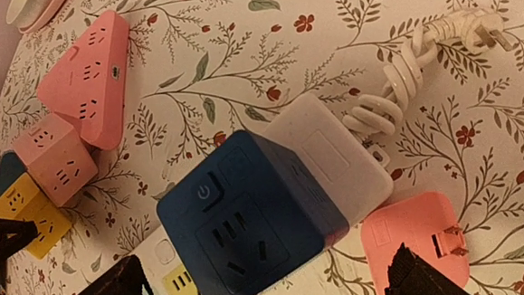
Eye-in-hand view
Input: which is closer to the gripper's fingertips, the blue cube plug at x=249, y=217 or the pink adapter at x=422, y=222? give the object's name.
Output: The blue cube plug.
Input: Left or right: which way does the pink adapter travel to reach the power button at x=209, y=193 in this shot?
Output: Left.
